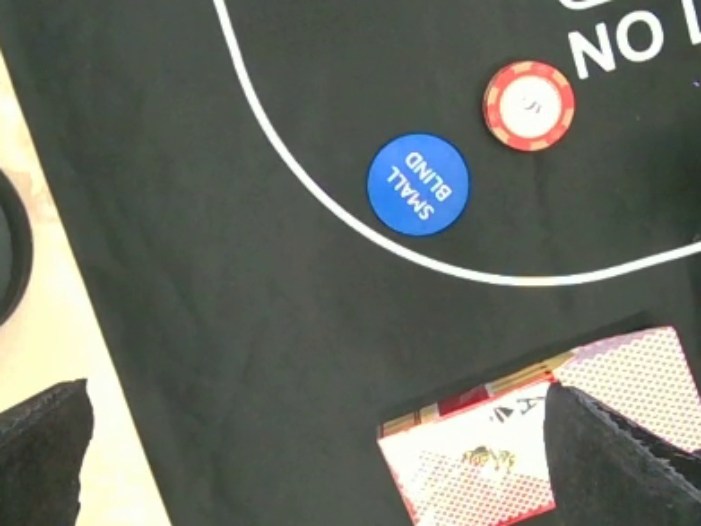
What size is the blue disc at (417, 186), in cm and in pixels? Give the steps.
Actual size ~ 4.9 cm
Edges: (417, 133), (417, 236)
Apparent size = 236 - 133 = 103 px
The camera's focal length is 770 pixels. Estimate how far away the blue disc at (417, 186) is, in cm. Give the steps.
Distance from the camera = focal length * actual size / apparent size = 770 * 4.9 / 103 = 36.6 cm
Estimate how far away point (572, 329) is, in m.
0.38
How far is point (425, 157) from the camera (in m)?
0.37
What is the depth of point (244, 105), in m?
0.37
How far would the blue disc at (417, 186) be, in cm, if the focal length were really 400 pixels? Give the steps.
Distance from the camera = focal length * actual size / apparent size = 400 * 4.9 / 103 = 19.0 cm
